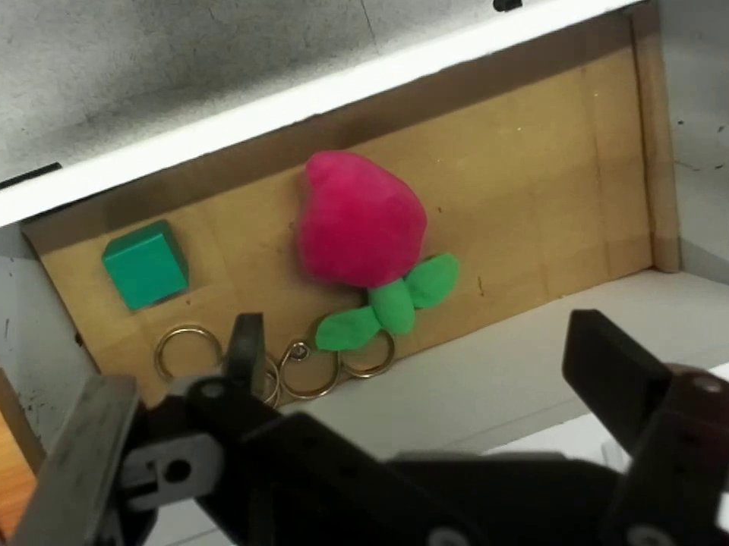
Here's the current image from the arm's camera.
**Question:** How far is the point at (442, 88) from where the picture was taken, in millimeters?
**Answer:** 285 millimeters.

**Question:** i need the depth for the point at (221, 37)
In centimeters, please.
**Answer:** 73.6 centimeters.

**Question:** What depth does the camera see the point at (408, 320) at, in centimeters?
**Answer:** 30.8 centimeters.

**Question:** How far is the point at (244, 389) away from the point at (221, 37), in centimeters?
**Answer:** 72.6 centimeters.

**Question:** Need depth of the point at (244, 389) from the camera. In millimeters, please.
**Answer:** 117 millimeters.

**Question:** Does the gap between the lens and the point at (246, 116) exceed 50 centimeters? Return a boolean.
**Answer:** False

